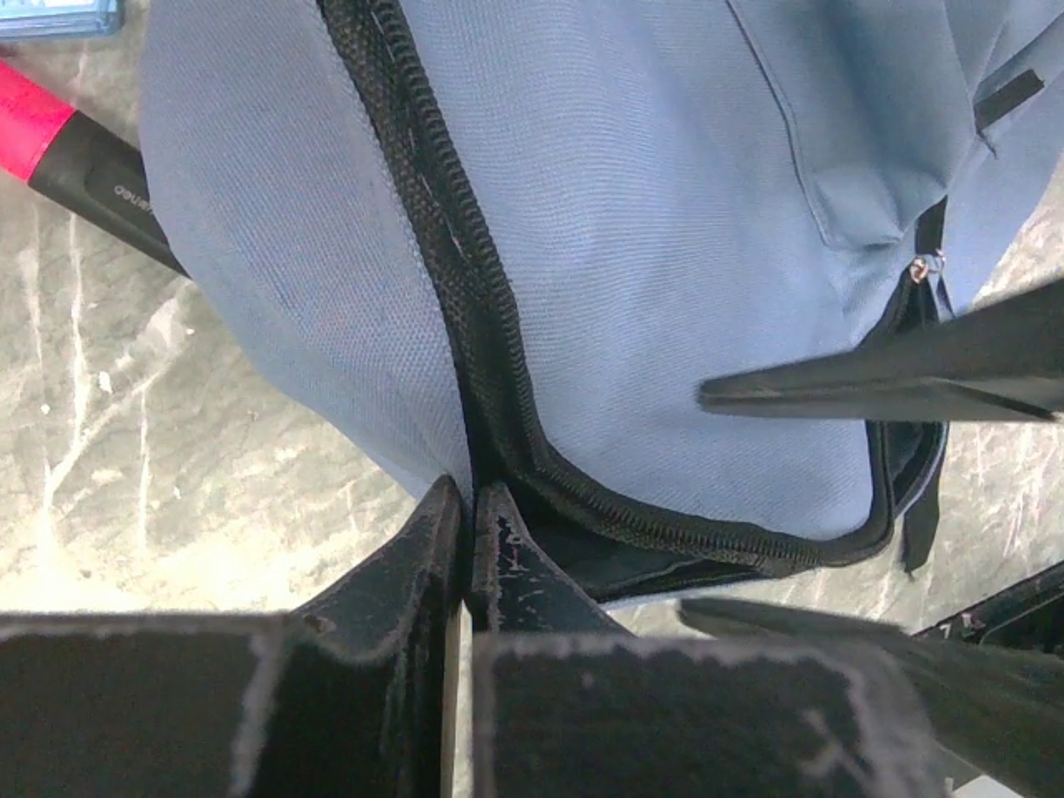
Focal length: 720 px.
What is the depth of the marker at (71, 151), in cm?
21.8
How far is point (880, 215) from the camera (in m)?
0.262
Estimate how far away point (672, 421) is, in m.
0.180
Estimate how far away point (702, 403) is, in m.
0.152
